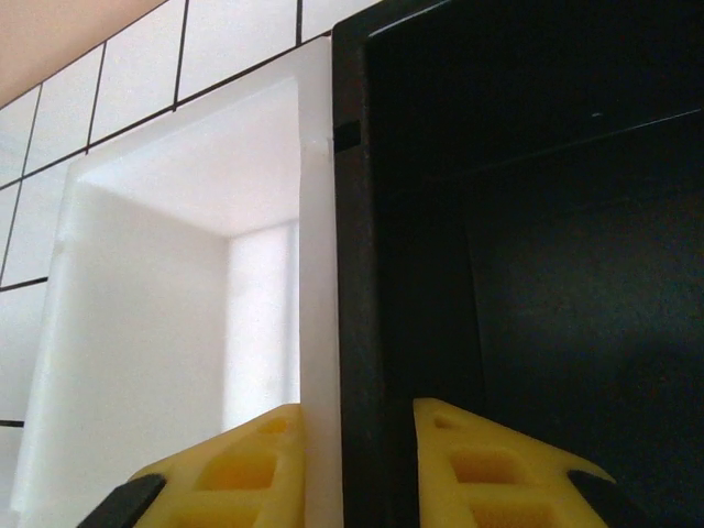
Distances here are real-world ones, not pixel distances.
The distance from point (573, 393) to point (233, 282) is 15.5 cm.
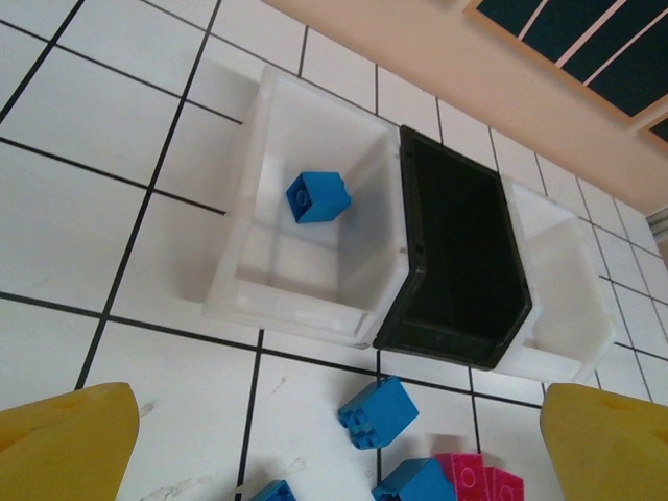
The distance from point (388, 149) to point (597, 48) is 37.2 cm.
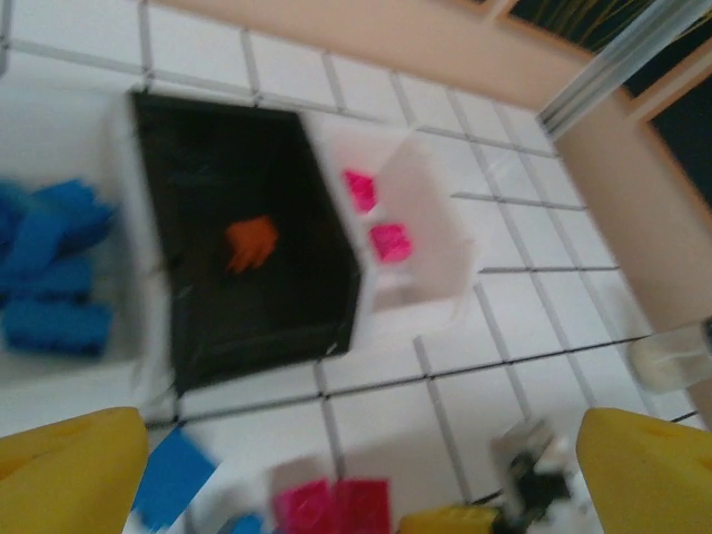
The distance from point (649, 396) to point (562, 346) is 13.6 cm.
